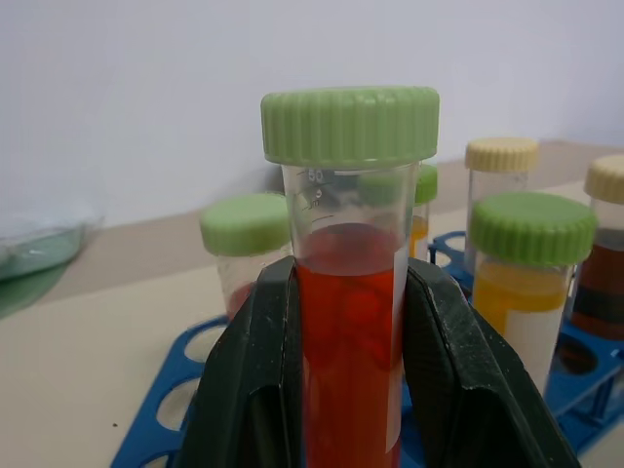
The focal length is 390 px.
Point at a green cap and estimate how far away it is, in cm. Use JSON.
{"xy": [338, 127], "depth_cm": 6.3}
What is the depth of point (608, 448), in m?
0.168
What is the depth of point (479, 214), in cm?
12.4
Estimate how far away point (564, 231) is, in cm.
10.8
